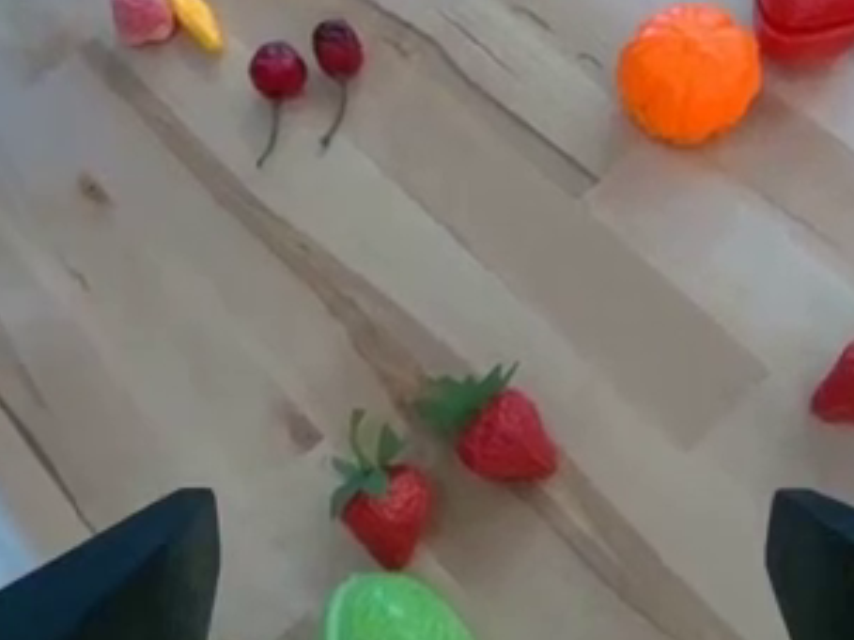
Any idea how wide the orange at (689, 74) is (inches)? roughly 2.0in
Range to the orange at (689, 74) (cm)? roughly 33.0cm
